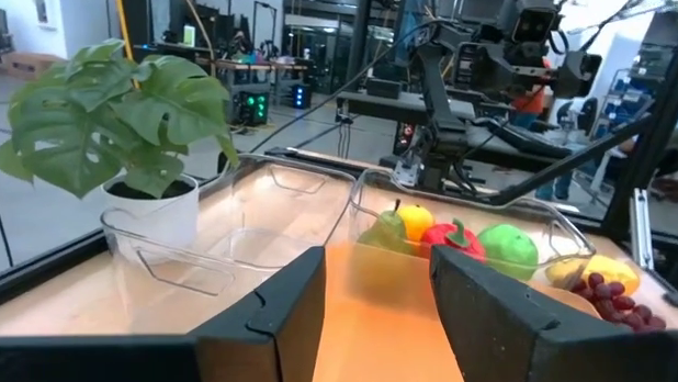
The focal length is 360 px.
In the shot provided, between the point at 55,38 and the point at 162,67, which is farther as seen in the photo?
the point at 55,38

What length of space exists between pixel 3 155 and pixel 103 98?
93 millimetres

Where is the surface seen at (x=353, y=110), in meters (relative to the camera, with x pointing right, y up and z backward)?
(0.052, 0.281, -1.244)

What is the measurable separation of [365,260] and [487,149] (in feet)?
2.822

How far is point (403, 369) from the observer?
305 mm

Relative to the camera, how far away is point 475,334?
7.6 centimetres

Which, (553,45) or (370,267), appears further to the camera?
(553,45)

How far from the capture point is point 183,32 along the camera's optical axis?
12.276 ft

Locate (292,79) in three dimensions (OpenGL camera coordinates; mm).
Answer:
(-637, 1525, -4888)

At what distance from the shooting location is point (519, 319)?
0.197ft

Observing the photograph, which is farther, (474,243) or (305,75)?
(305,75)

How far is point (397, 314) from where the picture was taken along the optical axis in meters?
0.372

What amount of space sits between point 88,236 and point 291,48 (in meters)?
4.751

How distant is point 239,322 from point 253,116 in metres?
4.950

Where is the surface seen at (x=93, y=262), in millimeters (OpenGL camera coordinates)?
(-271, -79, -391)

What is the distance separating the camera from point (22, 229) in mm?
1807

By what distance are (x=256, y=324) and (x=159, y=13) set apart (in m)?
4.840

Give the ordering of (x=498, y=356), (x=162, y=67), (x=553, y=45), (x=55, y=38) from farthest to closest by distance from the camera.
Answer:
(x=55, y=38)
(x=553, y=45)
(x=162, y=67)
(x=498, y=356)

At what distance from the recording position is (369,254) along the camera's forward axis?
372 millimetres

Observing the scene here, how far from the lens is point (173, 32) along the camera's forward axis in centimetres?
373.8

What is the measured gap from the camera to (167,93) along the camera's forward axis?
0.306 metres

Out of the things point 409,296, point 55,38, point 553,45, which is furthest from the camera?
point 55,38

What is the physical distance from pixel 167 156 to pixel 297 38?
478.9 cm
